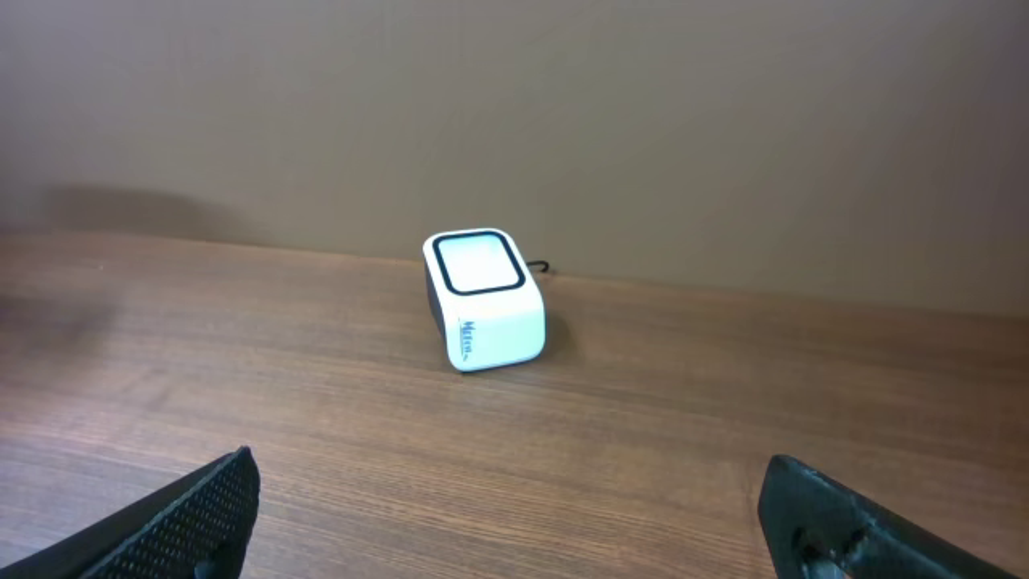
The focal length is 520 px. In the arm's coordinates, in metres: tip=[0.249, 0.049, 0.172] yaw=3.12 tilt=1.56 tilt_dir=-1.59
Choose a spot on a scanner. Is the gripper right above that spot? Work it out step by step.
Scanner: pixel (481, 301)
Spot straight below the gripper: below the picture
Offset right in the picture ≈ -0.023 m
Offset up in the picture ≈ 0.323 m
Picture right, in the arm's axes = (cos(yaw), sin(yaw)) = (cos(3.12), sin(3.12)) = (-1.000, 0.022)
Picture up, in the arm's axes = (-sin(yaw), cos(yaw)) = (-0.022, -1.000)
Move = offset right · picture right + offset up · picture up = -0.023 · (-1.000, 0.022) + 0.323 · (-0.022, -1.000) = (0.016, -0.324) m
Target = tip + move = (0.249, 0.049) + (0.016, -0.324) = (0.265, -0.275) m
Distance to move = √(0.016² + (-0.324)²) = 0.324 m
Lined up (within 0.02 m)? 0.324 ≥ 0.02, so no
